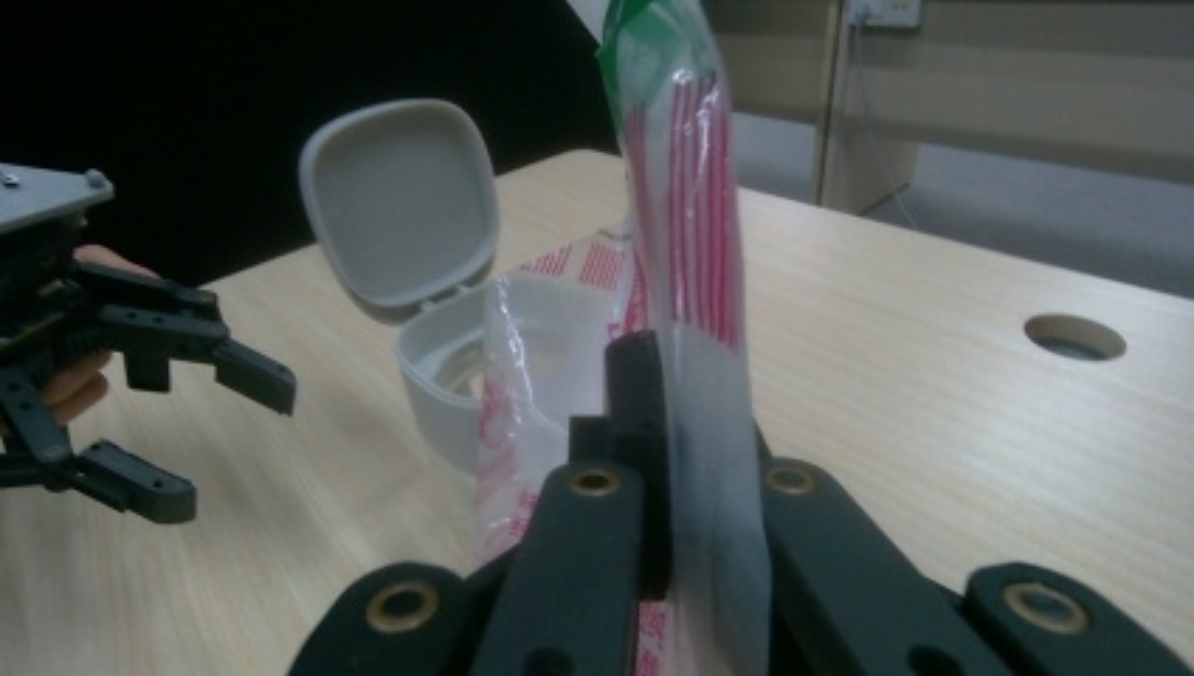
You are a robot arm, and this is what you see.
> How wide does the white lid seen at (395,170) measure? Answer in a sentence.
The breadth of the white lid seen at (395,170) is about 7.6cm.
> If I'm looking through this camera, how far away is the white lid seen at (395,170)? Answer in a sentence.
The depth of the white lid seen at (395,170) is 23.5cm.
